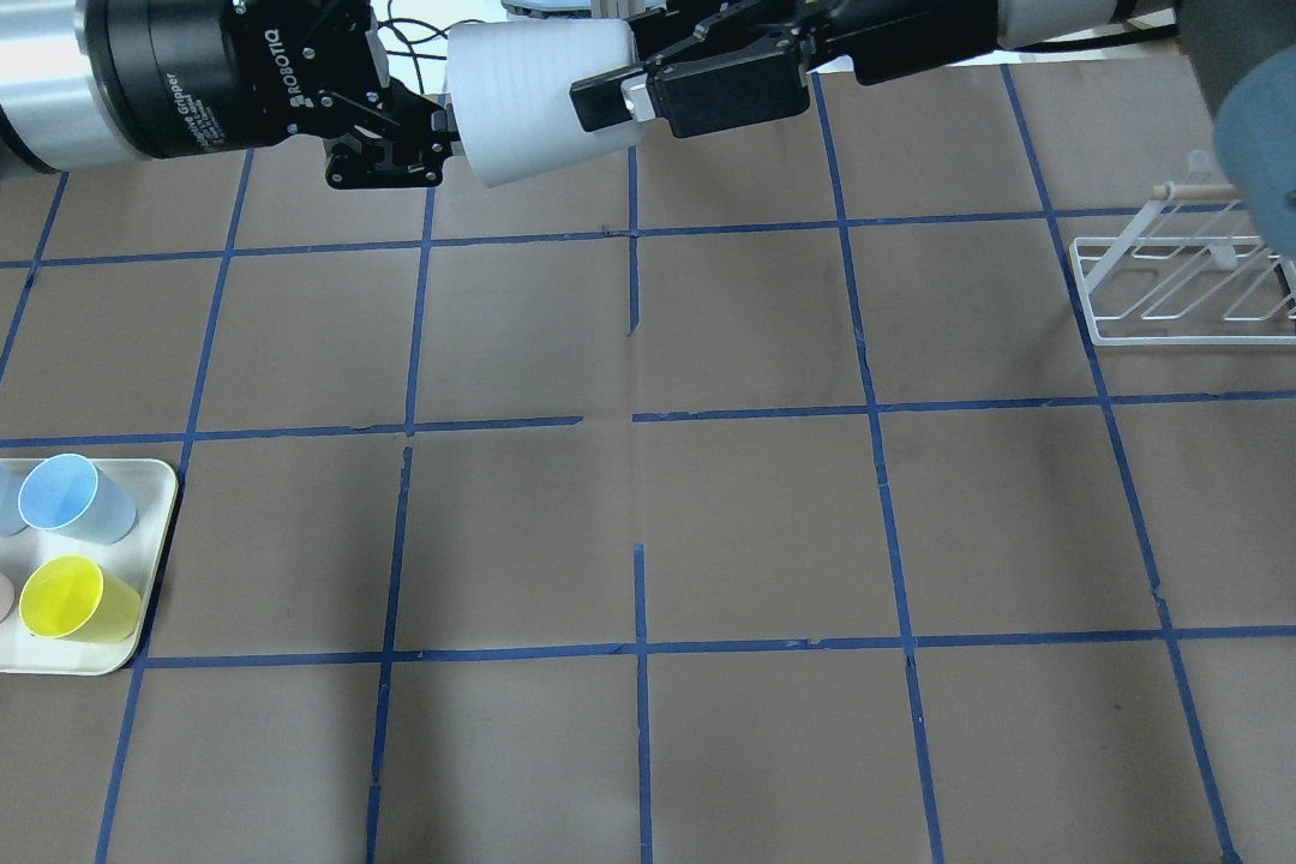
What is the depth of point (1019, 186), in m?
0.982
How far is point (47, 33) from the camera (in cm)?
34.2
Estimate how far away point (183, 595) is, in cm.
83.0
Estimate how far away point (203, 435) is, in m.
0.903
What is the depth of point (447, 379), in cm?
91.3
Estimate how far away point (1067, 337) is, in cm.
89.7
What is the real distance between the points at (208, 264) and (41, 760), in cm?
55.0
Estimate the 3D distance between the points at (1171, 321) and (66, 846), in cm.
119.3
